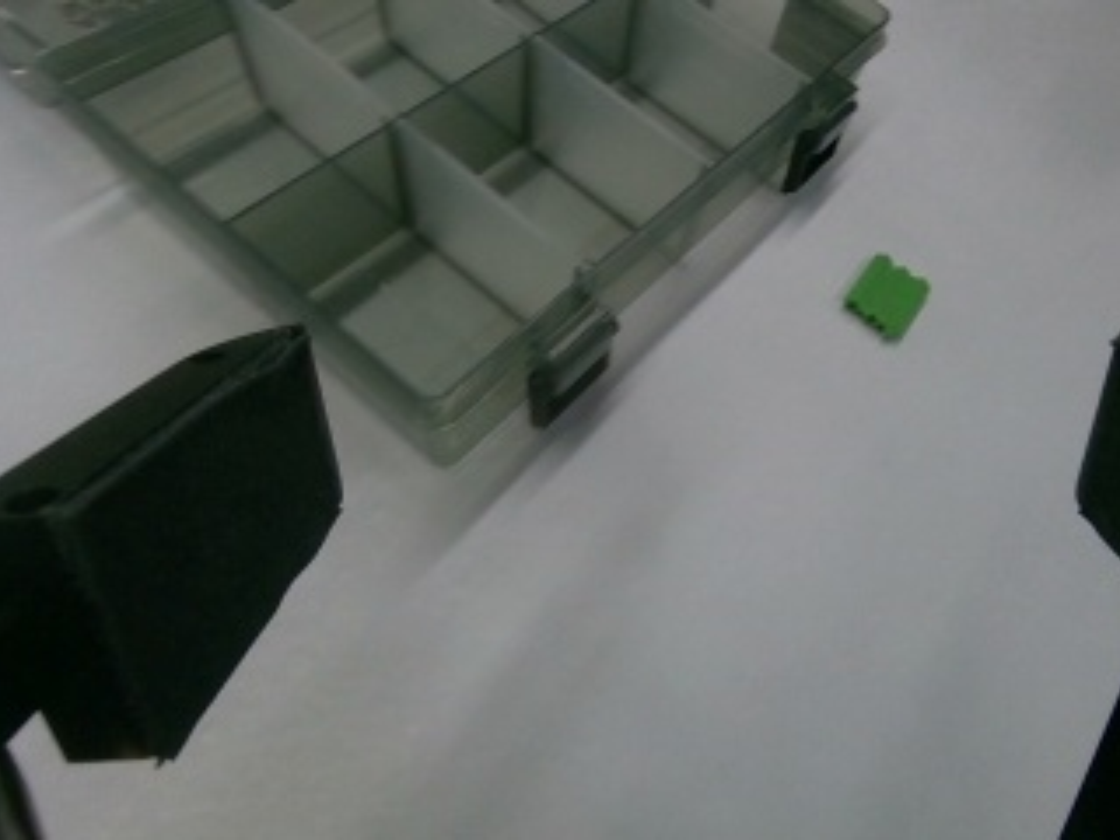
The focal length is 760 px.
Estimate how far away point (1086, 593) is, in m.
0.208
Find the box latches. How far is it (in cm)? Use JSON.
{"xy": [565, 372], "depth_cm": 17.9}
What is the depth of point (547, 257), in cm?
18.0
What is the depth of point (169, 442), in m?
0.062
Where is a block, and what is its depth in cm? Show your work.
Location: (887, 295)
Endpoints: (858, 275), (914, 317)
Apparent size = √((914 - 858)² + (317 - 275)²) = 70 px
Physical size ≈ 2.2 cm
Distance from the camera = focal length × physical size / apparent size = 760 × 2.2 / 70 = 23.9 cm
